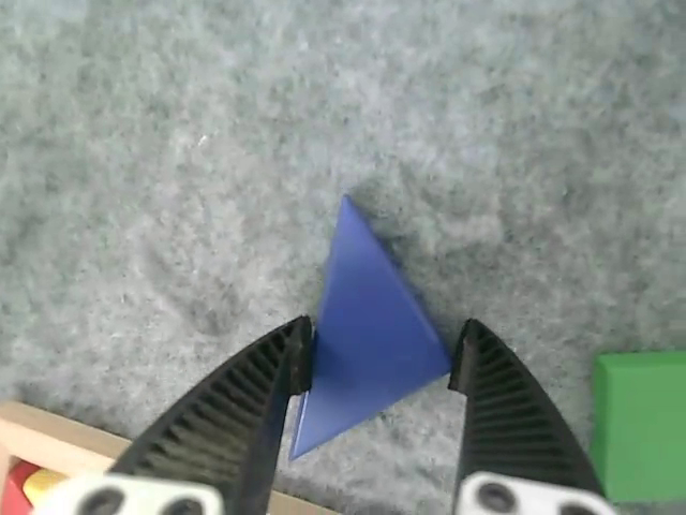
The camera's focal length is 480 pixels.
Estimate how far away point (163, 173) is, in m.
0.113
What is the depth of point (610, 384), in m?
0.109
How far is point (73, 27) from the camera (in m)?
0.108
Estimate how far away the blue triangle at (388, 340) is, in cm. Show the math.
Actual span ≈ 3.1 cm
Endpoints: (316, 327), (446, 352)
Apparent span = √((446 - 316)² + (352 - 327)²) = 132 px
Distance from the camera = focal length · actual span / apparent span = 480 · 3.1 / 132 = 11.3 cm
